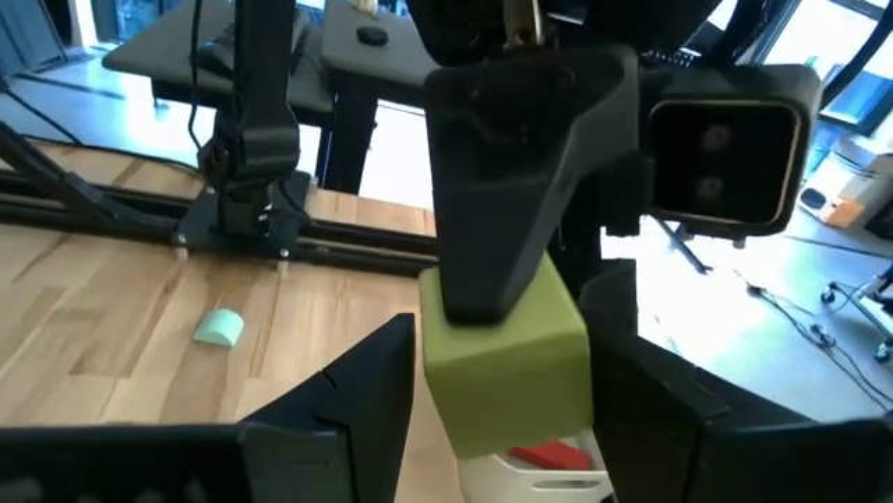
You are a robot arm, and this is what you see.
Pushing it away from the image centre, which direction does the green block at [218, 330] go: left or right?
left

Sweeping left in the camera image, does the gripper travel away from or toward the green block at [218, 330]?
toward

